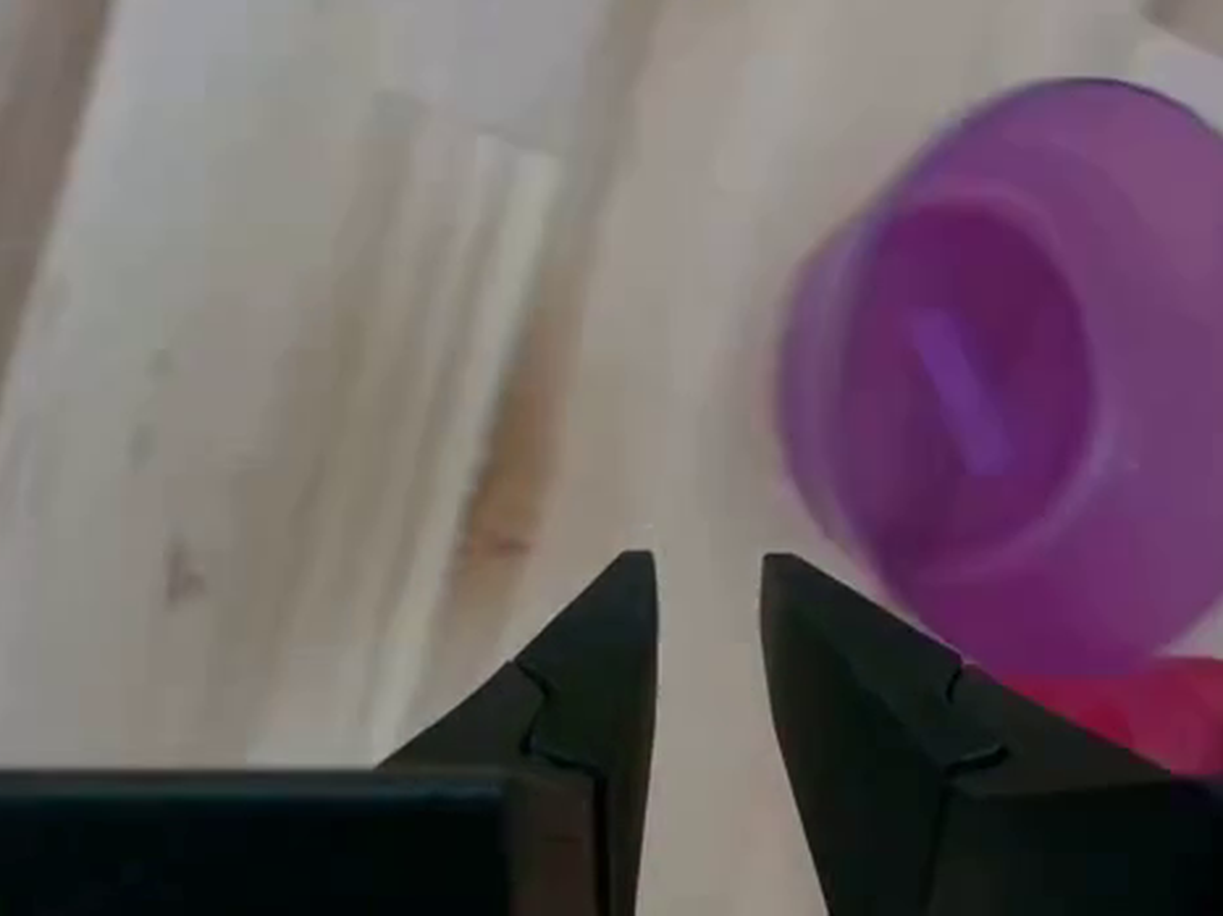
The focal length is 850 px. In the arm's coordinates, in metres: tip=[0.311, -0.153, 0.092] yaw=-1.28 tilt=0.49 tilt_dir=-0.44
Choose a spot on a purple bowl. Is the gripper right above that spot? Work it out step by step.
Purple bowl: pixel (1040, 376)
Spot straight below the gripper: (545, 541)
Error right in the picture ≈ 0.129 m
Error up in the picture ≈ 0.041 m
Picture right, in the arm's axes = (cos(yaw), sin(yaw)) = (cos(-1.28), sin(-1.28)) = (0.287, -0.958)
Picture up, in the arm's axes = (-sin(yaw), cos(yaw)) = (0.958, 0.287)
Move = error right · picture right + error up · picture up = 0.129 · (0.287, -0.958) + 0.041 · (0.958, 0.287) = (0.076, -0.112) m
Target = tip + move = (0.311, -0.153) + (0.076, -0.112) = (0.387, -0.265) m
Distance to move = √(0.076² + (-0.112)²) = 0.135 m
Lined up (within 0.02 m)? 0.135 ≥ 0.02, so no
